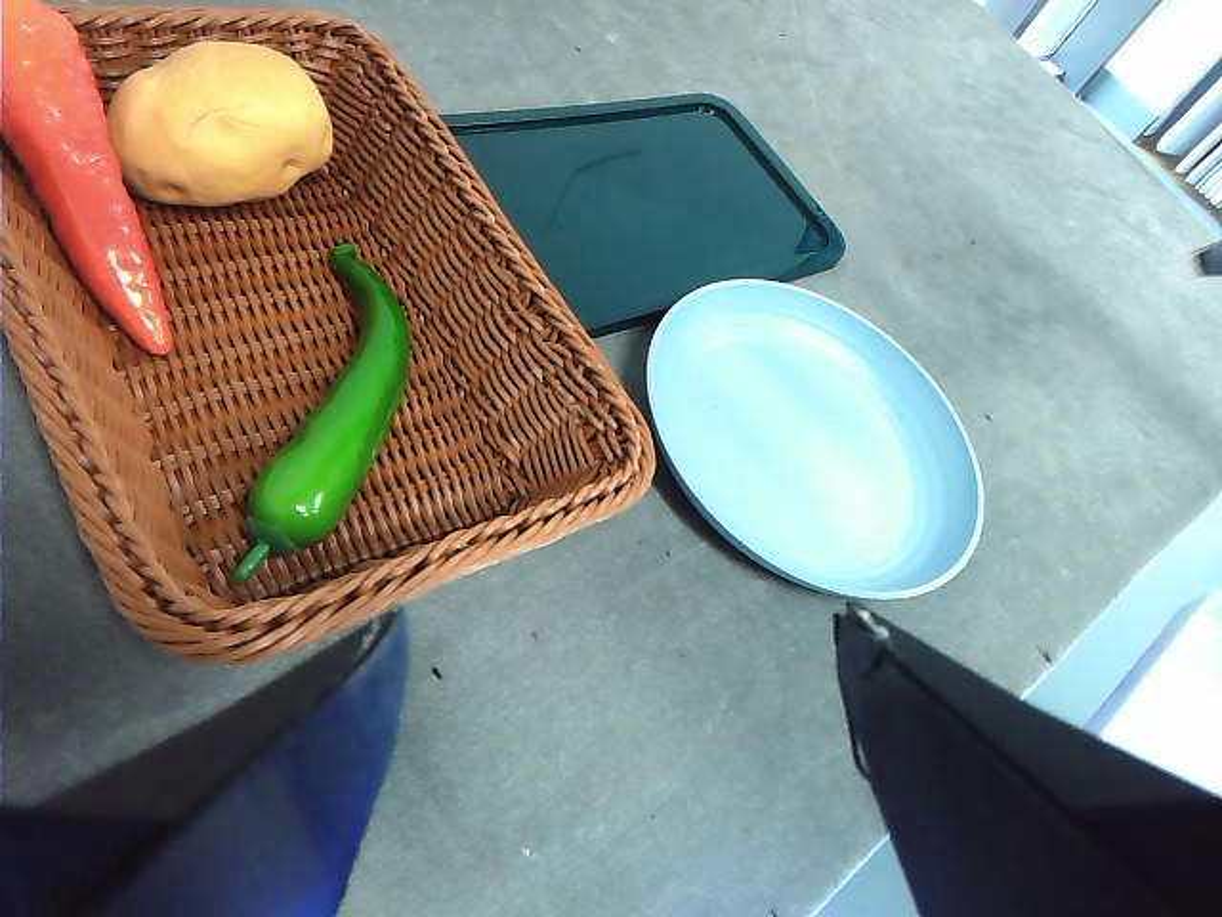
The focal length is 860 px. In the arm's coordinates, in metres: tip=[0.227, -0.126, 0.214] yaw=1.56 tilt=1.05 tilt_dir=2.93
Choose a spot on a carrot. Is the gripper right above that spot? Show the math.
Carrot: at (77, 182)
Going straight down, the gripper lands at: (416, 905)
Gap right in the image ≈ -0.168 m
Gap up in the image ≈ 0.221 m
Image right, in the arm's axes = (cos(yaw), sin(yaw)) = (cos(1.56), sin(1.56)) = (0.011, 1.000)
Image up, in the arm's axes = (-sin(yaw), cos(yaw)) = (-1.000, 0.011)
Move = gap right × image right + gap up × image up = -0.168 × (0.011, 1.000) + 0.221 × (-1.000, 0.011) = (-0.223, -0.166) m
New position = tip + move = (0.227, -0.126) + (-0.223, -0.166) = (0.004, -0.292) m
Distance to move = √((-0.223)² + (-0.166)²) = 0.278 m
Lined up (within 0.02 m)? 0.278 ≥ 0.02, so no
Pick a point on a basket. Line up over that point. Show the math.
Basket: at (514, 383)
Going straight down, the gripper lands at: (416, 905)
Gap right in the image ≈ 0.007 m
Gap up in the image ≈ 0.200 m
Image right, in the arm's axes = (cos(yaw), sin(yaw)) = (cos(1.56), sin(1.56)) = (0.011, 1.000)
Image up, in the arm's axes = (-sin(yaw), cos(yaw)) = (-1.000, 0.011)
Move = gap right × image right + gap up × image up = 0.007 × (0.011, 1.000) + 0.200 × (-1.000, 0.011) = (-0.200, 0.009) m
New position = tip + move = (0.227, -0.126) + (-0.200, 0.009) = (0.027, -0.117) m
Distance to move = √((-0.200)² + 0.009²) = 0.200 m
Lined up already (within 0.02 m)? 0.200 ≥ 0.02, so no
